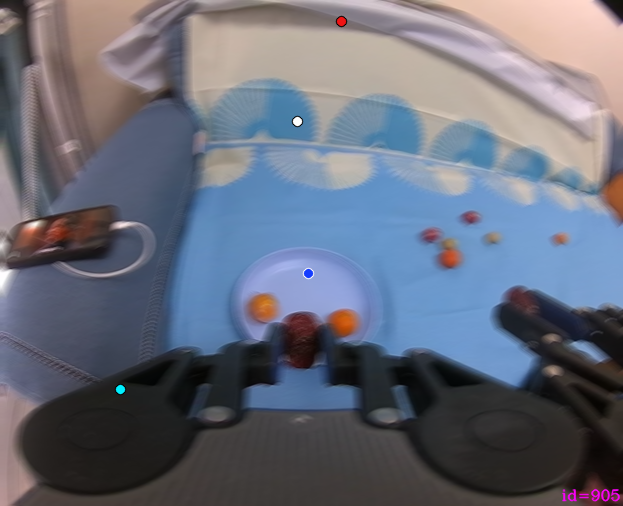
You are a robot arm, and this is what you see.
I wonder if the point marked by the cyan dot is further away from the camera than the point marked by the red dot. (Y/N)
N.
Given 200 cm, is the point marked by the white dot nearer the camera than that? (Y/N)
Y.
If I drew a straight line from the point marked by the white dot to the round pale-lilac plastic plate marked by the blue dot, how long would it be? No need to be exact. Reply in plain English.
They're about 42 cm apart.
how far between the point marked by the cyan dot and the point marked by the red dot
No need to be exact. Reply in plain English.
Best guess: 76 cm.
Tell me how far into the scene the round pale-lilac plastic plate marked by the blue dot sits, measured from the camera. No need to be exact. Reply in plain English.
Its depth is about 46 cm.
